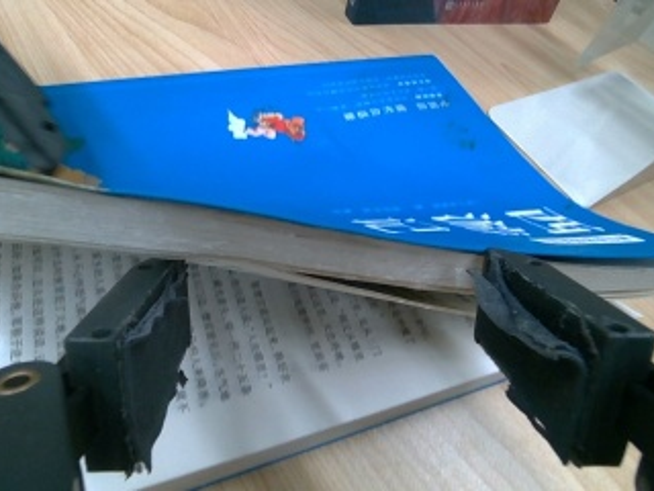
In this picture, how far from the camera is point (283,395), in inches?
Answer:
6.3 inches
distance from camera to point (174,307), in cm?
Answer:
8.6 centimetres
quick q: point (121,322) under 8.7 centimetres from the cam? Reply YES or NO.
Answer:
YES
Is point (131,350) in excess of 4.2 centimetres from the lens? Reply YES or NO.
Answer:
YES
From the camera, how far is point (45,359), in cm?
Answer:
14.9 centimetres
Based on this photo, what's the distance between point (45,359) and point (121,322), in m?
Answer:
0.110 metres
